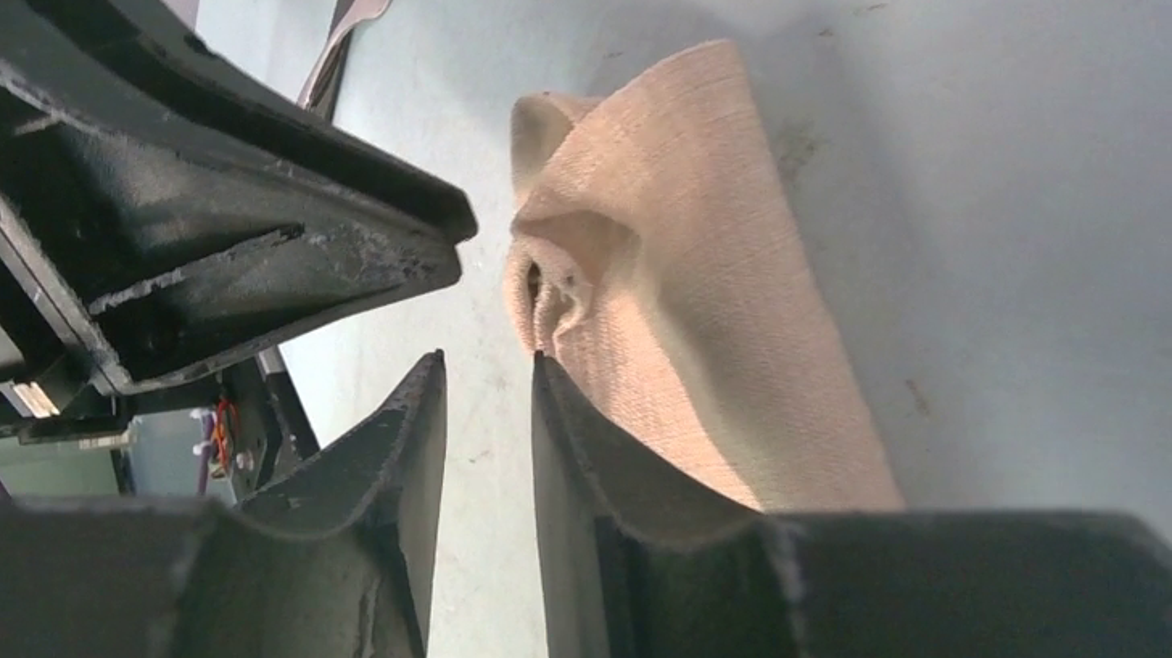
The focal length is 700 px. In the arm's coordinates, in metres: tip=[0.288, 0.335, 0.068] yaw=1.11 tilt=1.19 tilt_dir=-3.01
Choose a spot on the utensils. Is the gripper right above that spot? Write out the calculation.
Utensils: pixel (351, 21)
Spot straight below the gripper: (607, 354)
Error right in the image ≈ -0.169 m
Error up in the image ≈ 0.133 m
Image right, in the arm's axes = (cos(yaw), sin(yaw)) = (cos(1.11), sin(1.11)) = (0.445, 0.896)
Image up, in the arm's axes = (-sin(yaw), cos(yaw)) = (-0.896, 0.445)
Move = error right * image right + error up * image up = -0.169 * (0.445, 0.896) + 0.133 * (-0.896, 0.445) = (-0.194, -0.092) m
Goal = tip + move = (0.288, 0.335) + (-0.194, -0.092) = (0.094, 0.243) m
Distance to move = sqrt((-0.194)^2 + (-0.092)^2) = 0.215 m
Lined up (within 0.02 m)? 0.215 >= 0.02, so no
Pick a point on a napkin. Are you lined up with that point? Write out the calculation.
Napkin: pixel (685, 271)
Spot straight below the gripper: (607, 354)
Error right in the image ≈ 0.028 m
Error up in the image ≈ 0.020 m
Image right, in the arm's axes = (cos(yaw), sin(yaw)) = (cos(1.11), sin(1.11)) = (0.445, 0.896)
Image up, in the arm's axes = (-sin(yaw), cos(yaw)) = (-0.896, 0.445)
Move = error right * image right + error up * image up = 0.028 * (0.445, 0.896) + 0.020 * (-0.896, 0.445) = (-0.005, 0.034) m
Goal = tip + move = (0.288, 0.335) + (-0.005, 0.034) = (0.283, 0.369) m
Distance to move = sqrt((-0.005)^2 + 0.034^2) = 0.034 m
Lined up (within 0.02 m)? 0.034 >= 0.02, so no
